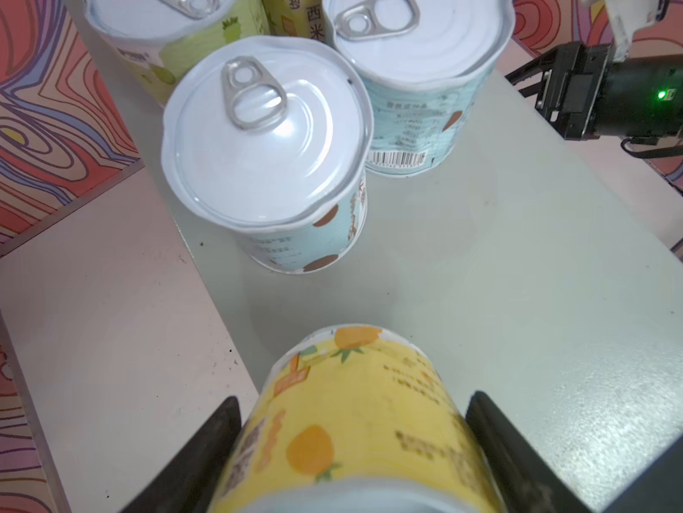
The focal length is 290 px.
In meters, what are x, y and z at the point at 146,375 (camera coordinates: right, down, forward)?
(-0.323, 0.183, 0.486)

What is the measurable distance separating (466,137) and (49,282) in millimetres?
719

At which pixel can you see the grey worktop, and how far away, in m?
(511, 289), 0.144 m

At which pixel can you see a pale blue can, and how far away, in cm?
(267, 146), 10.1 cm

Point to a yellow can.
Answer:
(356,448)

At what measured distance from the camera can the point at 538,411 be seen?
0.13 metres

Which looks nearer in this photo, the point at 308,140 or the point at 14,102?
the point at 308,140

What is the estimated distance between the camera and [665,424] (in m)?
0.13

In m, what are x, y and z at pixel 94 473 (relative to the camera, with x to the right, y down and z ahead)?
(-0.381, 0.313, 0.457)

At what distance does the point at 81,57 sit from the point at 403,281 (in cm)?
59.1

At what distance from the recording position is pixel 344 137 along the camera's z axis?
0.333 feet

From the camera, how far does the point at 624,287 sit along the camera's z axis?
0.14 metres

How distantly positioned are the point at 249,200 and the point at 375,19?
0.08 meters

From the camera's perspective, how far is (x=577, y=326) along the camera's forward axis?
138 mm

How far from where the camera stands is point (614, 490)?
0.12 m

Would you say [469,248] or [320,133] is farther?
[469,248]

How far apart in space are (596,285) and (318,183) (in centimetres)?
14.8

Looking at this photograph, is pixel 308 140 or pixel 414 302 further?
pixel 414 302

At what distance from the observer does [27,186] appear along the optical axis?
52.3 cm

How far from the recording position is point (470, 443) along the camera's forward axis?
6.6cm
